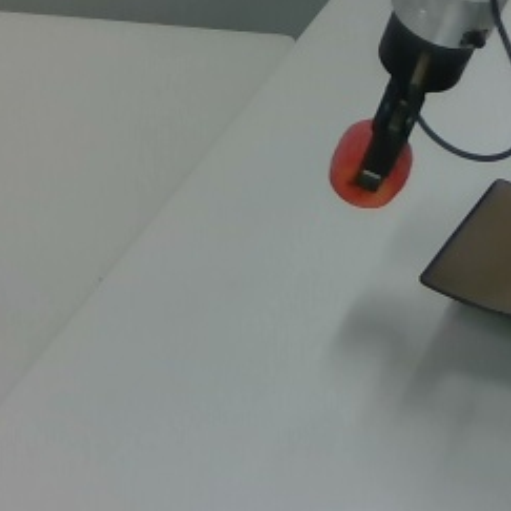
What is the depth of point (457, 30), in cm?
99.4
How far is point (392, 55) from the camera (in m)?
1.044
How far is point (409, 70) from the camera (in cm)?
104.1
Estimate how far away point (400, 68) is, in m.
1.044
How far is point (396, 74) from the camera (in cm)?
105.0
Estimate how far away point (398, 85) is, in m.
1.056
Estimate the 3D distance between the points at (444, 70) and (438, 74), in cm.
0.6
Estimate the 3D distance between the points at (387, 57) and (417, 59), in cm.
2.9
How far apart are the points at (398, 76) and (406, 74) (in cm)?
0.8
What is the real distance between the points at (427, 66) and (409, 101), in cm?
4.1
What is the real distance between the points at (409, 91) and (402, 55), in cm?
3.3
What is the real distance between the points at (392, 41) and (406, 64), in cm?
2.3
